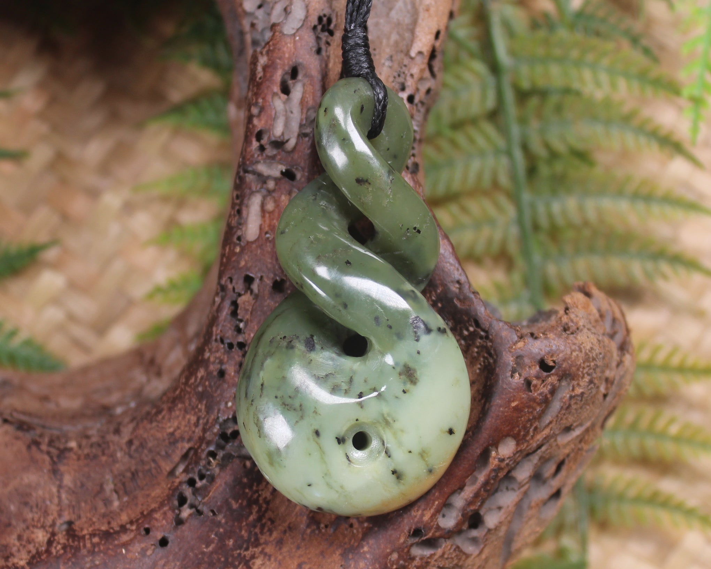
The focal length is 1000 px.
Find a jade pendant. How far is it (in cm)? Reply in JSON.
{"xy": [354, 331], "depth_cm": 12.9}
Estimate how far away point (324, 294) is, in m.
0.125
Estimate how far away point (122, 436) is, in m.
0.144
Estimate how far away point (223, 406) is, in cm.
13.7
